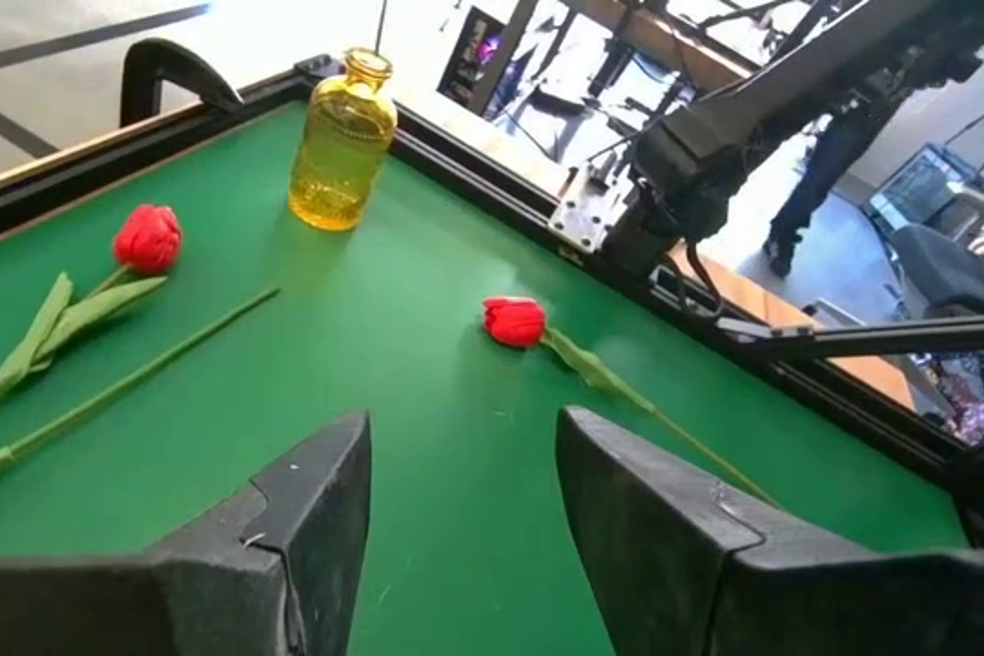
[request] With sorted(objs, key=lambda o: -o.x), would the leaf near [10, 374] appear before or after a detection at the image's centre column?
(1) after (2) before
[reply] 1
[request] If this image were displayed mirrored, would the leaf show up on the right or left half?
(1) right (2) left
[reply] 1
